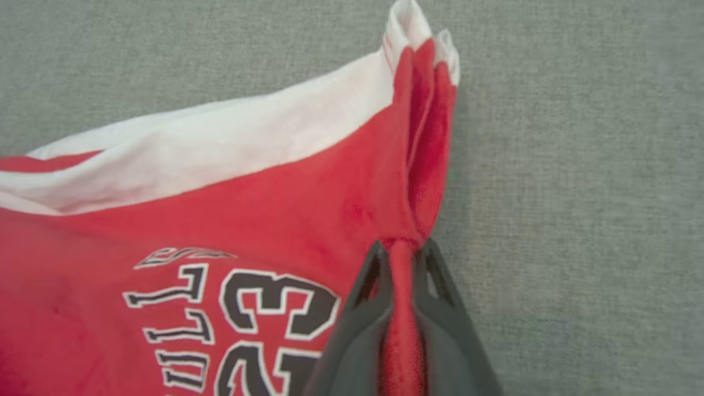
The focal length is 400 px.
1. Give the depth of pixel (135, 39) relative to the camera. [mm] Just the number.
210
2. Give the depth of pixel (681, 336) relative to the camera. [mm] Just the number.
114
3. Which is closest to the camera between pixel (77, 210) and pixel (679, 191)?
pixel (679, 191)
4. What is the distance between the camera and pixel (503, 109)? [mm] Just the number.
150
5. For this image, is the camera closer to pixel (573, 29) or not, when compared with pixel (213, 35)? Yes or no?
Yes.
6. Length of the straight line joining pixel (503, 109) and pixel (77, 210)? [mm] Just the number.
180
